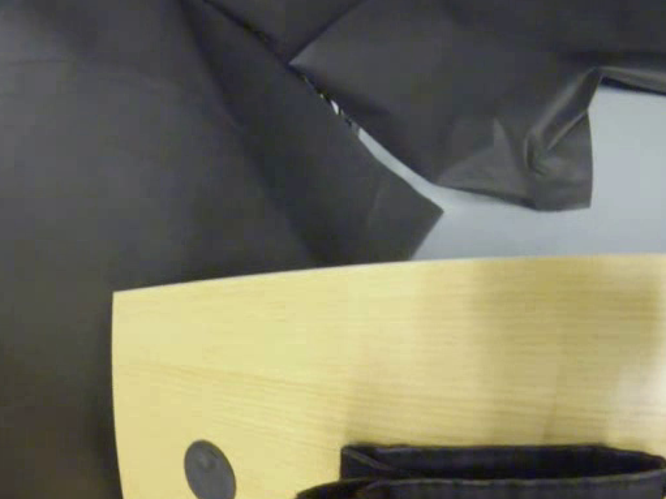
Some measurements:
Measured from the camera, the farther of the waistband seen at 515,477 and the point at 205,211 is the point at 205,211.
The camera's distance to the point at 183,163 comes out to 0.414m.
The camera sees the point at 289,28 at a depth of 0.518m.
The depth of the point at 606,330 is 0.141m.
